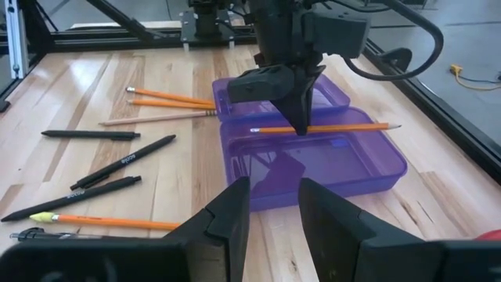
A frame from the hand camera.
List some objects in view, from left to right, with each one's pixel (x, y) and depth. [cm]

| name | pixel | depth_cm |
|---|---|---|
| black pen | [103, 173] | 32.3 |
| black pen | [113, 135] | 37.4 |
| purple plastic pencil case | [347, 164] | 35.2 |
| yellow cable connector | [455, 69] | 243.6 |

